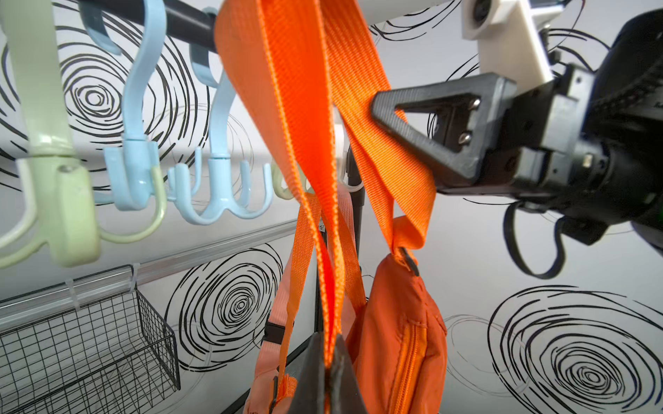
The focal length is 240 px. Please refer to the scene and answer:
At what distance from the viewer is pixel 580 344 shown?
0.467 meters

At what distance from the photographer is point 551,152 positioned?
0.413 feet

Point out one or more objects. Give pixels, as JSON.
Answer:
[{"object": "strap", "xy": [284, 105]}]

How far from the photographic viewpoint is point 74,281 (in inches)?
12.72

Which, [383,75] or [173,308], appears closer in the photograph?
[383,75]

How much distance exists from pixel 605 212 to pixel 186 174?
0.272 metres

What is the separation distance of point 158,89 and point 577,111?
0.515 meters

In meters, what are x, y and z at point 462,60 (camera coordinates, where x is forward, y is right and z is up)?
(0.528, 0.290, 0.304)

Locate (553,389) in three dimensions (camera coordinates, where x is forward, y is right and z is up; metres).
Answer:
(0.501, 0.471, -0.363)

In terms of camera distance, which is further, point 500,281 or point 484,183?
point 500,281

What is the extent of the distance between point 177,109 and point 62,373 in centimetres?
43.7

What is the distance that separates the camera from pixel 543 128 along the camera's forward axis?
12.6 centimetres

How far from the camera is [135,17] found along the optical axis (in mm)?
124

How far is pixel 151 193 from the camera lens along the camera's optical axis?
13.2cm

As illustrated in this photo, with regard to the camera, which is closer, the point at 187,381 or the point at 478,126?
the point at 478,126

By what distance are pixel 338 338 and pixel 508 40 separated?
0.206 metres

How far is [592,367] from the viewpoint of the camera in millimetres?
462

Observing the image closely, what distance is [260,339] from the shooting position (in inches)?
26.80
